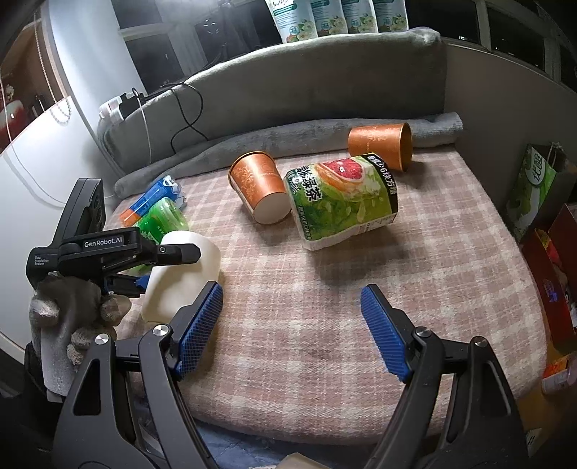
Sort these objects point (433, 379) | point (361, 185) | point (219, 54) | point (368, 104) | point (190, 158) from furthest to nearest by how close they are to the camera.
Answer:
point (219, 54) > point (190, 158) > point (368, 104) > point (361, 185) > point (433, 379)

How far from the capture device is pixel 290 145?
0.361m

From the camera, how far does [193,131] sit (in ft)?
1.323

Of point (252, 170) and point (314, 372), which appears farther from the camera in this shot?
point (252, 170)

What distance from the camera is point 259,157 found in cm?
27.7

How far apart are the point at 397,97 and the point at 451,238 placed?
26.1cm

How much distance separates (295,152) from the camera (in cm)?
36.6

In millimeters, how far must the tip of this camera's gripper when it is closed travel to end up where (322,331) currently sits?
72

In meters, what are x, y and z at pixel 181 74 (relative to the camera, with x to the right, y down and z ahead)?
(-0.561, -0.788, 0.839)

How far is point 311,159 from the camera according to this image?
0.354 metres

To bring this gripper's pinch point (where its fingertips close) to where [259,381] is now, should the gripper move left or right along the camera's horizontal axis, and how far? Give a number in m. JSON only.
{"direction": "left", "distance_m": 0.028}

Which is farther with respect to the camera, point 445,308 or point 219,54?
point 219,54

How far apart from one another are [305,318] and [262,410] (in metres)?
0.093

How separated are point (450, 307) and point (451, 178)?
188 millimetres

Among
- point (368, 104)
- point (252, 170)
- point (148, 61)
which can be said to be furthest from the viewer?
point (148, 61)

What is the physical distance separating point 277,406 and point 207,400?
0.067 metres

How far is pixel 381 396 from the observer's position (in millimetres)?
122

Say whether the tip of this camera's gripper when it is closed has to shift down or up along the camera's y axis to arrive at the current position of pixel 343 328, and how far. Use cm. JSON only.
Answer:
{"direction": "down", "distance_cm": 4.8}

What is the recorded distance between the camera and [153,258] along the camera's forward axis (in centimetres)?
14.9

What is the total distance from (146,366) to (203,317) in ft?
0.128

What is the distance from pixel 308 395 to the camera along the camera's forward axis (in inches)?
5.44

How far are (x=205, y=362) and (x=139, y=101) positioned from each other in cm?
52.3

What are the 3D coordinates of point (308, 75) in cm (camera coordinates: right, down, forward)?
(3.1, -25.1, 30.3)

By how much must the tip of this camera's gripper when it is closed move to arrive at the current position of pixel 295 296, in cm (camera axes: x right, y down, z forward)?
(0.4, 2.7, 7.4)

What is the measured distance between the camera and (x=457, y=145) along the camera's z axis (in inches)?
13.19

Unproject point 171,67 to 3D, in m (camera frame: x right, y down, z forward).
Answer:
(-0.598, -0.805, 0.776)

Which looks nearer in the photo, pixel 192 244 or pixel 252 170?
pixel 192 244
